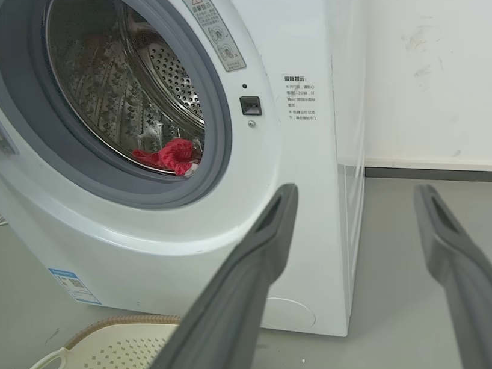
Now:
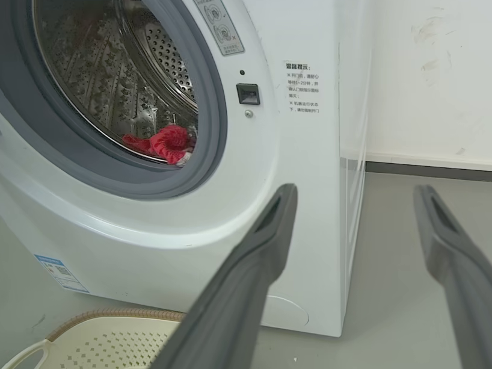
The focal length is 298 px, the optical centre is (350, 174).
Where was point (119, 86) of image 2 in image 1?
[126, 104]
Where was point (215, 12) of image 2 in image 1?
[218, 33]
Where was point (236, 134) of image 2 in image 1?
[240, 143]
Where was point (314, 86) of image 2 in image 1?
[311, 95]
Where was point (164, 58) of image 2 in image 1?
[167, 76]
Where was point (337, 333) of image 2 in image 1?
[343, 333]
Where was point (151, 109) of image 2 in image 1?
[156, 124]
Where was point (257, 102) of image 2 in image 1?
[259, 112]
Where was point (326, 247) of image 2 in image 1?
[329, 247]
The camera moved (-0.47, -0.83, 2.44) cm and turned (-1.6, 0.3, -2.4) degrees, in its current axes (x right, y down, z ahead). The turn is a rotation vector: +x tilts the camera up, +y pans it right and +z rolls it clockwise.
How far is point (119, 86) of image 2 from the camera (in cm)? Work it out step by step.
In image 1: (126, 104)
Lens distortion: small
With the camera's turn undone = (126, 104) rotated by (1.6, -0.3, 2.4) degrees = (125, 85)
Parallax in x = 125 − 119 = 6 px, too small to triangulate
Depth by eye ≈ 64.5 cm
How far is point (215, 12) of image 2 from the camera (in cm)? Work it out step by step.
In image 1: (218, 33)
Lens distortion: small
With the camera's turn undone = (218, 33) rotated by (1.6, -0.3, 2.4) degrees = (221, 17)
Parallax in x = 221 − 215 = 6 px, too small to triangulate
Depth by eye ≈ 27.2 cm
